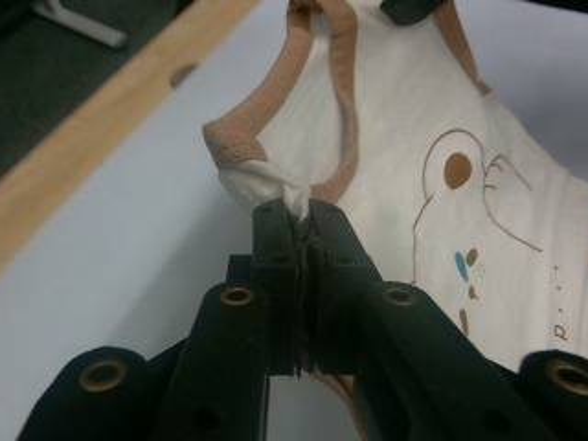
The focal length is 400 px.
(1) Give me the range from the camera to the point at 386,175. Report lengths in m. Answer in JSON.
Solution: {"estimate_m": 0.188}
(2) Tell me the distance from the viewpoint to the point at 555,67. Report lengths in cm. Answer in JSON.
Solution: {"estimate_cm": 40.9}
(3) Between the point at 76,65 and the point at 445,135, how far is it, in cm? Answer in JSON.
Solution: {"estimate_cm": 158.0}
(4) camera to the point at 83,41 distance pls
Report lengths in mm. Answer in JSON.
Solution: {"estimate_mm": 1479}
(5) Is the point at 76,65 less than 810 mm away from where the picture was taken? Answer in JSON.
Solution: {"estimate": false}
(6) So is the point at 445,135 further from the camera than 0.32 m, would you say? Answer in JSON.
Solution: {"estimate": false}
